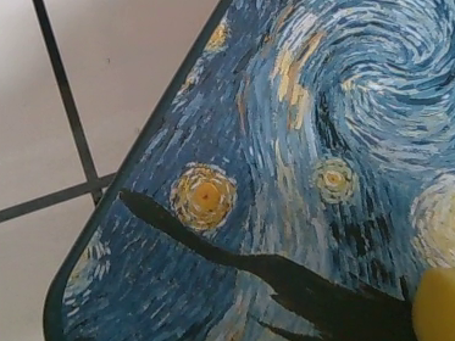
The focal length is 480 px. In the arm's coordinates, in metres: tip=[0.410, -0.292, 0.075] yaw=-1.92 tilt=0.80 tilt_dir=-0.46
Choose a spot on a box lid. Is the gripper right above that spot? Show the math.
Box lid: pixel (379, 90)
Going straight down, the gripper lands at: (201, 292)
Gap right in the image: about 0.037 m
Gap up in the image: about 0.041 m
Image right, in the arm's axes = (cos(yaw), sin(yaw)) = (cos(-1.92), sin(-1.92)) = (-0.342, -0.940)
Image up, in the arm's axes = (-sin(yaw), cos(yaw)) = (0.940, -0.342)
Move = gap right * image right + gap up * image up = 0.037 * (-0.342, -0.940) + 0.041 * (0.940, -0.342) = (0.026, -0.049) m
Target = tip + move = (0.410, -0.292) + (0.026, -0.049) = (0.436, -0.341) m
Length of the move = sqrt(0.026^2 + (-0.049)^2) = 0.055 m
Lined up (within 0.02 m)? 0.055 >= 0.02, so no
